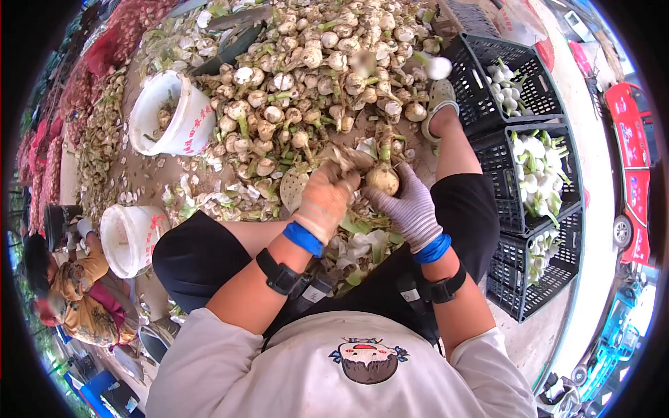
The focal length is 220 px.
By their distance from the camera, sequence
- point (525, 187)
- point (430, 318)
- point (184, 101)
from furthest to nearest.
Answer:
point (525, 187) > point (184, 101) > point (430, 318)

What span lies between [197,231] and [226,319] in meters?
0.190

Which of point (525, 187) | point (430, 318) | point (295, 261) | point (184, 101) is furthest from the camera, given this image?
point (525, 187)

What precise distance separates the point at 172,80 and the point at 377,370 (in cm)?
81.9

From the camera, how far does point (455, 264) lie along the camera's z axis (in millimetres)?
261

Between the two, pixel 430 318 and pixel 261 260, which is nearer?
pixel 261 260

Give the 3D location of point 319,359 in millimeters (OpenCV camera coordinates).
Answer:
(-17, 139, 173)

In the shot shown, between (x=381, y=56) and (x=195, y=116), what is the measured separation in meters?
0.530

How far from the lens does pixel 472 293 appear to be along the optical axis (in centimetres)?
24.7

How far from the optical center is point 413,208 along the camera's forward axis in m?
0.269

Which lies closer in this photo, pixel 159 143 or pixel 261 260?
pixel 261 260

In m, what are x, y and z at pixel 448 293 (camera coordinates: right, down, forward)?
(0.154, 0.108, 0.254)

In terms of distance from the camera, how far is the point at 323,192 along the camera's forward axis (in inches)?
10.01

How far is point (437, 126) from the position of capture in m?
0.550

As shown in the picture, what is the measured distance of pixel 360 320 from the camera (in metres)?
0.311

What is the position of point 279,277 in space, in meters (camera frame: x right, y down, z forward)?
(-0.070, 0.076, 0.250)

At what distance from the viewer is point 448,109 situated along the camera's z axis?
531 mm

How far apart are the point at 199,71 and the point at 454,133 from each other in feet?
2.686

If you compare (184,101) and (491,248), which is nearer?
(491,248)

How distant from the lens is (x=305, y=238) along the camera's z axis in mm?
260

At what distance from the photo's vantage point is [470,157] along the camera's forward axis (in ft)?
1.438

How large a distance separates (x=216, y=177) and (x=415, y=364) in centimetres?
70.4

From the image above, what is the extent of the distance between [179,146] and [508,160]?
2.941 feet
